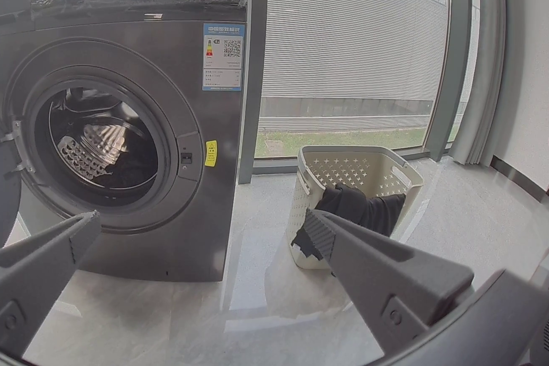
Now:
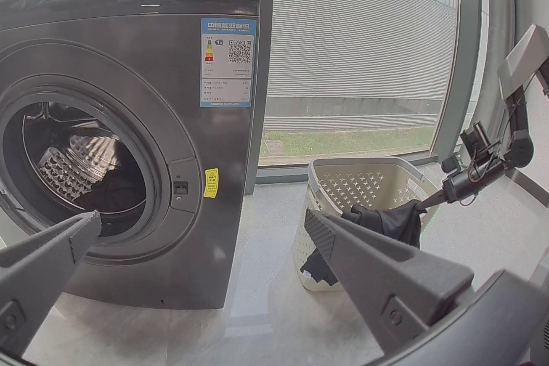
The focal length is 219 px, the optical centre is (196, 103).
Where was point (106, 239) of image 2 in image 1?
[120, 209]
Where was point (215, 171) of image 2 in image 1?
[214, 143]
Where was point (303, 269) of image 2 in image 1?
[293, 243]
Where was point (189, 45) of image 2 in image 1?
[195, 44]
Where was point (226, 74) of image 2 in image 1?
[222, 66]
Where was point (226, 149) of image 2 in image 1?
[222, 127]
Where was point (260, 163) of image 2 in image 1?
[257, 155]
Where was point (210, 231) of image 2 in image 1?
[210, 198]
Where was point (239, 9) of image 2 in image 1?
[232, 17]
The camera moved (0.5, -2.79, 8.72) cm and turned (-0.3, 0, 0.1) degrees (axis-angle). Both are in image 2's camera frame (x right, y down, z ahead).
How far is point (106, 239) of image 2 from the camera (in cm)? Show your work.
In image 1: (120, 209)
Lens distortion: too large to triangulate
Depth ≈ 37.3 cm
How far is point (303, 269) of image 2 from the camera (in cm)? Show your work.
In image 1: (293, 243)
Lens distortion: too large to triangulate
Depth ≈ 42.5 cm
